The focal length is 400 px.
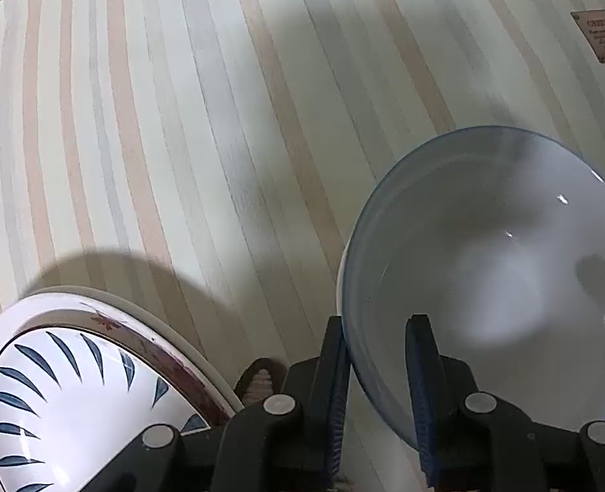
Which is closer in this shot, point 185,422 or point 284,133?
point 185,422

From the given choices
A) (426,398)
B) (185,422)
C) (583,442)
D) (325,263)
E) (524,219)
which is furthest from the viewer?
(325,263)

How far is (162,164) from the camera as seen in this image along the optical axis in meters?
0.22

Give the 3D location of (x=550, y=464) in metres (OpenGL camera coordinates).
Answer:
(0.044, -0.043, -0.057)

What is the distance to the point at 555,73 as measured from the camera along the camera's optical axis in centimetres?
20.8

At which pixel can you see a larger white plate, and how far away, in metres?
(171,341), 0.179 metres

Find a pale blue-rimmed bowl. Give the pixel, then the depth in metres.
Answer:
(495, 262), 0.157 metres

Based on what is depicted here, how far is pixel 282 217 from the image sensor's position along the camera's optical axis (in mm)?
211

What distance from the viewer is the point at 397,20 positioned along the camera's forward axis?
21.6 centimetres

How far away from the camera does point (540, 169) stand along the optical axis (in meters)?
0.13

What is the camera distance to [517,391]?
0.441 ft

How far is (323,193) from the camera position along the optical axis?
0.21 meters

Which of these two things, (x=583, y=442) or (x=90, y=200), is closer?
(x=583, y=442)

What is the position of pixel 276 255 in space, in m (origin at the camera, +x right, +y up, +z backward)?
(-0.014, -0.005, -0.210)

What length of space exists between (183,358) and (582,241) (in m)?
0.18

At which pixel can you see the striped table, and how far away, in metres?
(190, 72), 0.220 metres

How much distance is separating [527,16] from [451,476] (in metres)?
0.28

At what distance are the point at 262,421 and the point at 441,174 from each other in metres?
0.10

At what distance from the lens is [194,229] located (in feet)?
0.70

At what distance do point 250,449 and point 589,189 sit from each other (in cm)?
13.8
